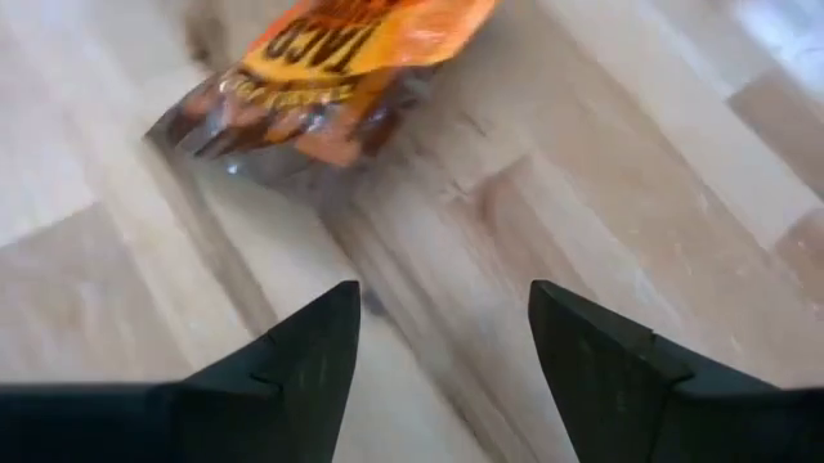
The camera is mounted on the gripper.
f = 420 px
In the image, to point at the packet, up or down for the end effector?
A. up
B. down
A. up
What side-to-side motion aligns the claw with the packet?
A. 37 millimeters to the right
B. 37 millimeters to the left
B. 37 millimeters to the left
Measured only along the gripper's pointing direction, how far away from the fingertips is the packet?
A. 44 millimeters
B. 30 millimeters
B. 30 millimeters
